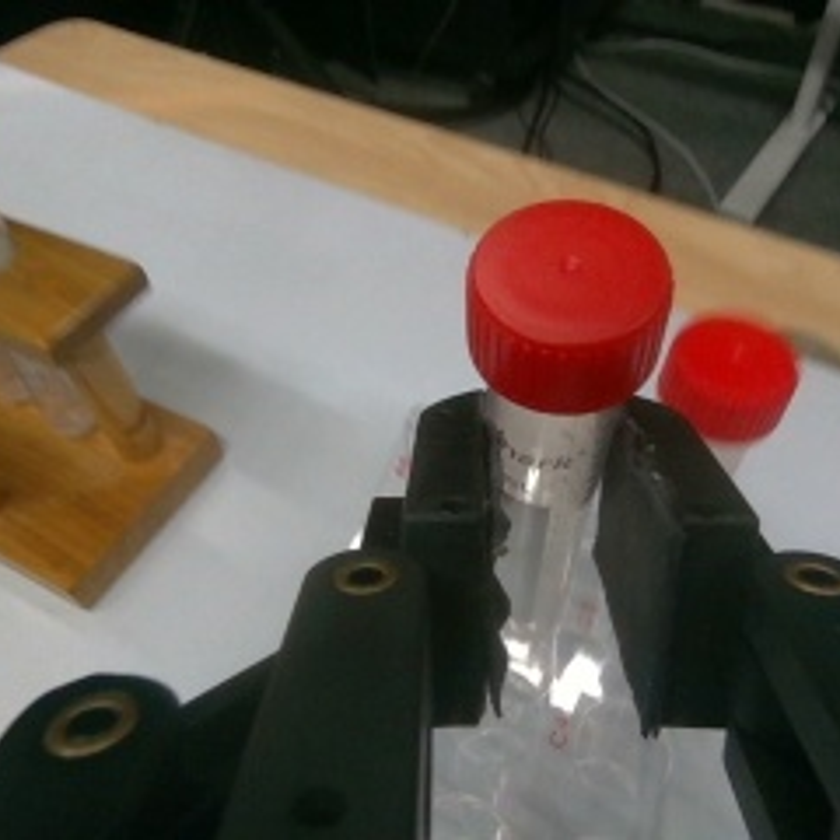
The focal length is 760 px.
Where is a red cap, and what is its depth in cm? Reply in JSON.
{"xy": [568, 271], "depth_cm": 6.5}
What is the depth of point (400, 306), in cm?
31.7
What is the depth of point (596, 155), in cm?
151.8
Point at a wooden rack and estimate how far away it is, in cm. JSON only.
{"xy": [57, 498], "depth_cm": 24.0}
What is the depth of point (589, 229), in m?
0.067
